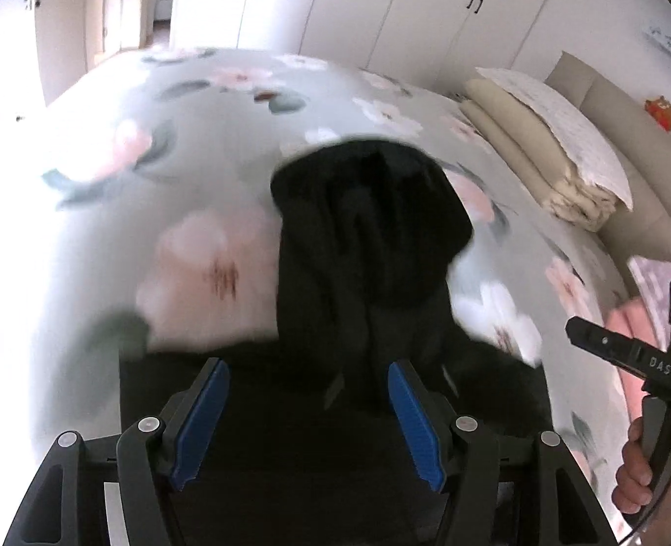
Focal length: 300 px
1. In this picture, how far from the camera is the bed seen at <73, 253>? Measure in cm. Return JSON.
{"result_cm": 26.0}
2. Straight-line distance, the bed seen at <73, 253> to point <188, 202>? Measure in cm. Return JSON.
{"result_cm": 16.4}
3. how far away is point <522, 81> from the camera in this shot
Measure in cm. Return JSON.
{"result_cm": 83.5}
4. Point <188, 202> — depth? Measure in cm. Return JSON.
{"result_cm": 34.9}
5. Estimate the camera's range to point <321, 208>. Measure in cm. Return JSON.
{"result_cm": 32.6}
